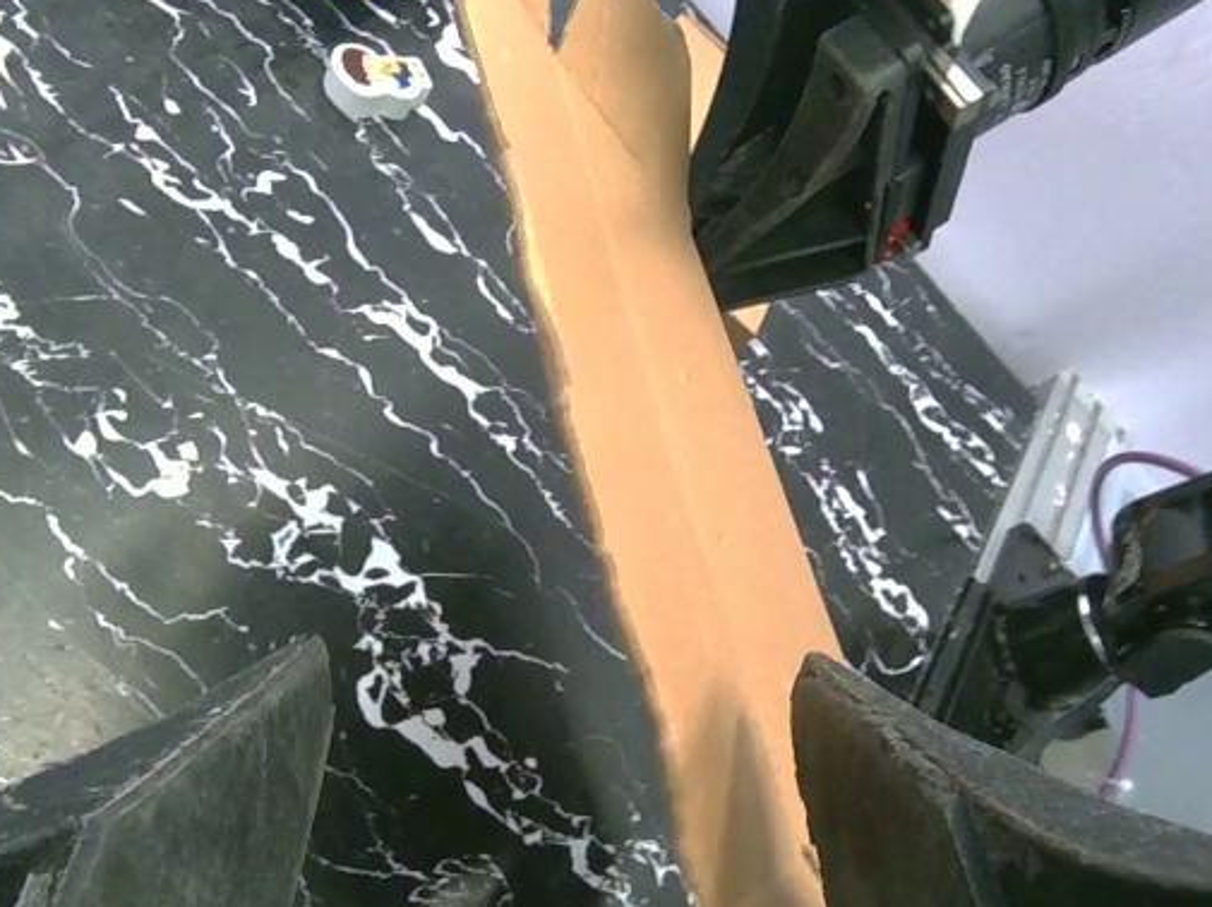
How wide is the small eraser from the gripper's point of view? In cm, please. Answer: 3.1
Please estimate the real-world length of the small eraser, taking its longest visible dimension. In cm, please. Answer: 4.8
What's the camera's distance to the small eraser? In cm, please. Answer: 44.0
